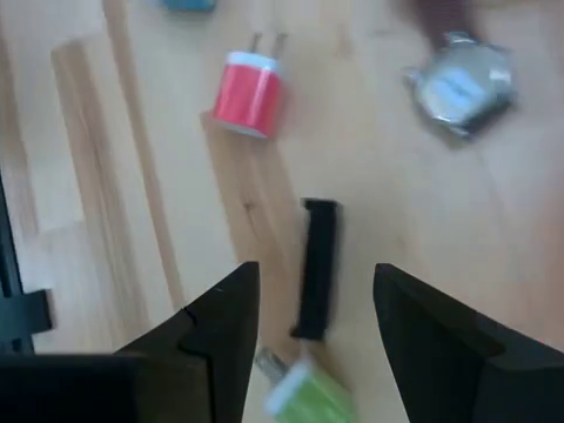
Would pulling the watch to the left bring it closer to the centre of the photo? Yes
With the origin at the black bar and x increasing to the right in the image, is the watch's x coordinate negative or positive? Positive
